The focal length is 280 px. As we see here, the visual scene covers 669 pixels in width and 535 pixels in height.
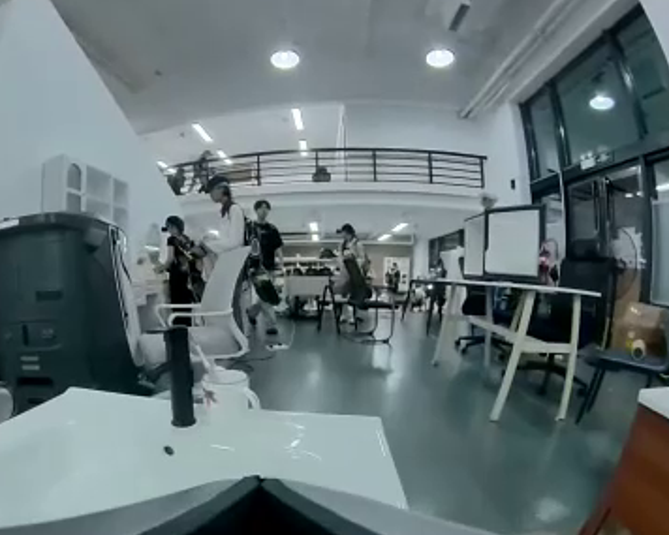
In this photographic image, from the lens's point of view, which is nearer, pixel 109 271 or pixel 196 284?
pixel 109 271

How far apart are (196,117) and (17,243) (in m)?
6.476

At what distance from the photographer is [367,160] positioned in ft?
20.032

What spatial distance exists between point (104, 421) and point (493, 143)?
715.4 cm

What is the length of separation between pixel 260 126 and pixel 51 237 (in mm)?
6449

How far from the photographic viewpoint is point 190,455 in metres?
0.301

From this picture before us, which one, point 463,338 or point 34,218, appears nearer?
point 34,218

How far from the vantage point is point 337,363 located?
229.9cm

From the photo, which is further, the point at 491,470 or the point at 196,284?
the point at 196,284

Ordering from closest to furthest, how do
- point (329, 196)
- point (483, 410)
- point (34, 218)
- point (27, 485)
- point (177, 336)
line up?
point (27, 485) → point (177, 336) → point (34, 218) → point (483, 410) → point (329, 196)

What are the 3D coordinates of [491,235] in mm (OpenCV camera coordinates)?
(978, -228, 1797)

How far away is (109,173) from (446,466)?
3.728 m

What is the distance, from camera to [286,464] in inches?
12.15

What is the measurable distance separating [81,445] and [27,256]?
3.118ft

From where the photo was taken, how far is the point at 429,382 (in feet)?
6.318

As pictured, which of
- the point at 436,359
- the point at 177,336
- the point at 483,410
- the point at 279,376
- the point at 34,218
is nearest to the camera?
the point at 177,336

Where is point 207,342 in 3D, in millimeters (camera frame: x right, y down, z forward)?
(-555, 318, 1134)

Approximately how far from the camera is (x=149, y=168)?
11.204 ft

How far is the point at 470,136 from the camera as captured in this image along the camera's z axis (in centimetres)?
617.2

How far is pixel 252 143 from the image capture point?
6.525 m

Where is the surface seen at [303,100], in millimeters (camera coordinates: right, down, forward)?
(-512, -3578, 5968)

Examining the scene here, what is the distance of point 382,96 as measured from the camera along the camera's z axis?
5980mm

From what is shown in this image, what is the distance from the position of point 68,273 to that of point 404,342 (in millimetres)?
3083
